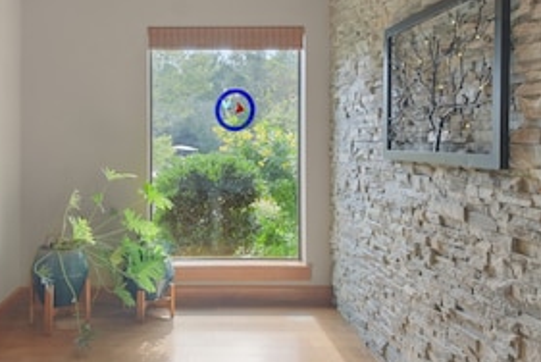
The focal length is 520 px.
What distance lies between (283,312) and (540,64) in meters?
2.57

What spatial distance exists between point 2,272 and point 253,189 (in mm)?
1871

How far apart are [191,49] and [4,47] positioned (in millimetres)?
1324

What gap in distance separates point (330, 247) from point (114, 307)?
1.63m

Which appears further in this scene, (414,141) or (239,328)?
(239,328)

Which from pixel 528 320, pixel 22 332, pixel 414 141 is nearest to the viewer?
pixel 528 320

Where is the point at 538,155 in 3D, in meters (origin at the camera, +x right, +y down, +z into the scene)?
(0.79, -0.09, 1.73)

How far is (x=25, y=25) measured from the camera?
3.56m

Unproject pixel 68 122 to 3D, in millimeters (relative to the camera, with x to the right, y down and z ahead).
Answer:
(-1512, -437, 3668)

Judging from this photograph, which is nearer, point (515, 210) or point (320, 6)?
point (515, 210)

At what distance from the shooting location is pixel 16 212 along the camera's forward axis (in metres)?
3.56

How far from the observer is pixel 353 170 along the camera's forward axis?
3456 millimetres

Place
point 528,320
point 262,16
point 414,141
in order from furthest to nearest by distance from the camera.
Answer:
1. point 262,16
2. point 414,141
3. point 528,320

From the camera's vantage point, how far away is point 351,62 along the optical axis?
3455 mm

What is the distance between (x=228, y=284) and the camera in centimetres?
391

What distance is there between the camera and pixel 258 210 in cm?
404

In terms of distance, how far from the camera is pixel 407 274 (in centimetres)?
270

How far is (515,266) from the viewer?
6.12ft

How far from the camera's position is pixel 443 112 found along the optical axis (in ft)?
7.42

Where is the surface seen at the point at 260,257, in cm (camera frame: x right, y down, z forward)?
(-11, 56, 404)

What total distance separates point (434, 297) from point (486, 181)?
644mm

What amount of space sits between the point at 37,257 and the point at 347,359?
200 centimetres
